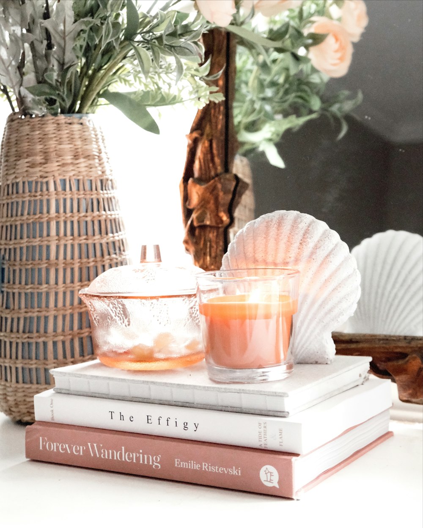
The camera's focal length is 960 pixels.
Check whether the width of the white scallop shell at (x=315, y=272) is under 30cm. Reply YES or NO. YES.
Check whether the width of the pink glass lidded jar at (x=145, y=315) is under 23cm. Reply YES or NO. YES.
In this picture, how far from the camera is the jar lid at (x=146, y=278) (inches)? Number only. 32.6
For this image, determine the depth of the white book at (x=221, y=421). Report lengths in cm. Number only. 73.9
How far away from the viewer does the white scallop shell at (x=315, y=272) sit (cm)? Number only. 81.1
